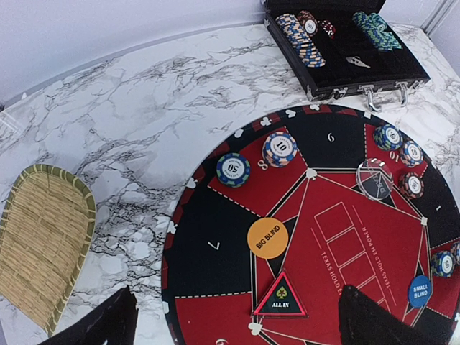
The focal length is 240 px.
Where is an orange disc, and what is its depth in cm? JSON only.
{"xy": [267, 235], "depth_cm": 27.8}
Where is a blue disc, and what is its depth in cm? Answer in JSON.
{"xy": [420, 290], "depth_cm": 25.2}
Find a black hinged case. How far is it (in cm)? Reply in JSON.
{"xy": [395, 70], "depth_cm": 36.5}
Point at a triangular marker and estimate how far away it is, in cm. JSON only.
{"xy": [280, 302], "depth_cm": 25.0}
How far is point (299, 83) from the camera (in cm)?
36.0
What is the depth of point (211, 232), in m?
0.28
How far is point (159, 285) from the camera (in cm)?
25.6
